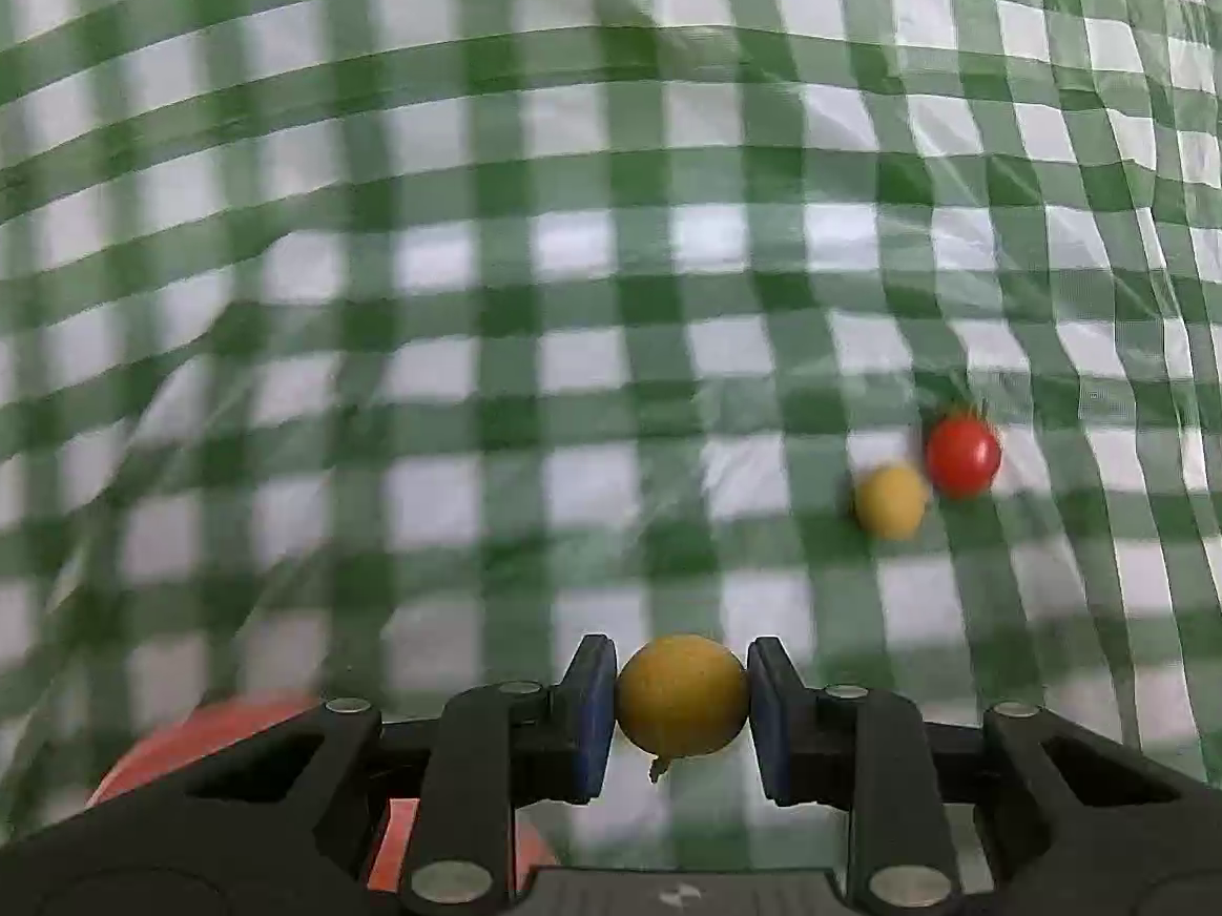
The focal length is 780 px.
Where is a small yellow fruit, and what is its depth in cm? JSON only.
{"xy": [681, 696], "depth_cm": 12.3}
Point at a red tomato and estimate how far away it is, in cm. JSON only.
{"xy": [961, 453], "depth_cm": 29.9}
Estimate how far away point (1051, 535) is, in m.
0.30
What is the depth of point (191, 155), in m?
0.29
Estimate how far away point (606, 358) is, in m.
0.32
